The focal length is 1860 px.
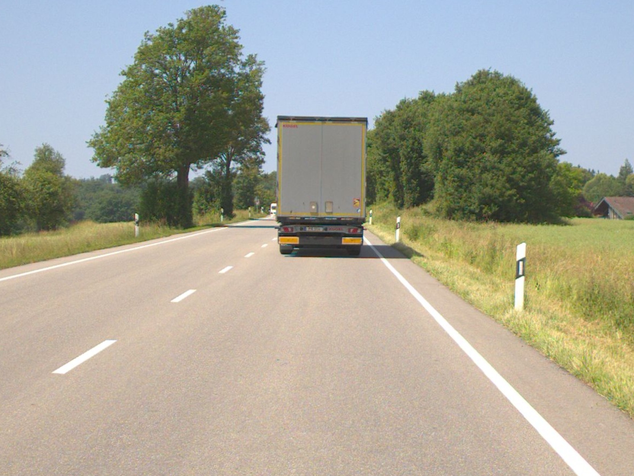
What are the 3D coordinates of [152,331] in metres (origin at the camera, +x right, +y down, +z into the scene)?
(-1.93, 1.08, 21.75)

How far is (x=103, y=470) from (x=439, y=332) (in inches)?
455

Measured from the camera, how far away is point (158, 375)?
54.0ft

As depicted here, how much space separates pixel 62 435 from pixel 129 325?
10726mm

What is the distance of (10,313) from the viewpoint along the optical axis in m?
24.9

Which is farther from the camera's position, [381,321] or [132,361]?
[381,321]

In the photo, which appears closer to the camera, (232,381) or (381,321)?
(232,381)

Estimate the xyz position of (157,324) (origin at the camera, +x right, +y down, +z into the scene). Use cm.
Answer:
(-197, 106, 2290)

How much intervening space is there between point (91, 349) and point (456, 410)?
6.15 metres

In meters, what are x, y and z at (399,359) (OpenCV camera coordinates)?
(0.81, 1.18, 18.15)

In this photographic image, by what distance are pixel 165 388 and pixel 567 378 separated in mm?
3629

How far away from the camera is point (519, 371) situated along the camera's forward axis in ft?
56.0

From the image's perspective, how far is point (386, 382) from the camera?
16.0 meters

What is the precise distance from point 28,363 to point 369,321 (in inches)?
297

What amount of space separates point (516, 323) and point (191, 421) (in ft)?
37.1

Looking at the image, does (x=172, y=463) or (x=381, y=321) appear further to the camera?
(x=381, y=321)

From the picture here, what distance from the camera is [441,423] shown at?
42.3 feet

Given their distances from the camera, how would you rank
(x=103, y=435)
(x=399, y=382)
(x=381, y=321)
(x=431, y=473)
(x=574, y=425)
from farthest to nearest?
(x=381, y=321) → (x=399, y=382) → (x=574, y=425) → (x=103, y=435) → (x=431, y=473)

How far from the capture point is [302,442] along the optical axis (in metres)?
12.0

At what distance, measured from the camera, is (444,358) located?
18551 millimetres

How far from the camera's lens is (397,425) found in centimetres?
1290

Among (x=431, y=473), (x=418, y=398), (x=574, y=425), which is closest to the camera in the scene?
(x=431, y=473)

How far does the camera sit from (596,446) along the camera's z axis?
11.8m
